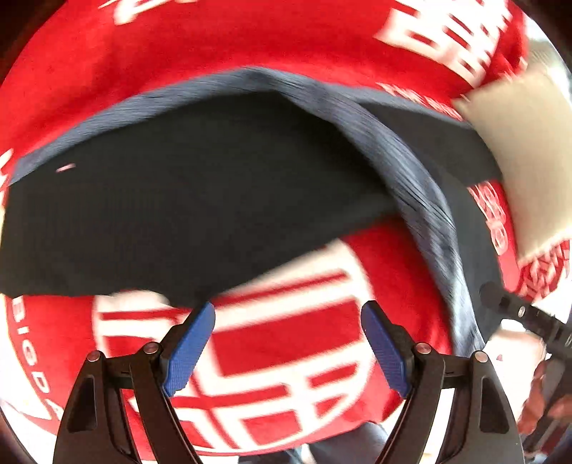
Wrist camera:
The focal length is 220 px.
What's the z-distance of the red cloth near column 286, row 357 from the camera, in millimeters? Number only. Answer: 162
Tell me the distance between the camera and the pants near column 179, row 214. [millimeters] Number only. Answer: 159
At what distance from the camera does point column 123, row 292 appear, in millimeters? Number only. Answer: 156
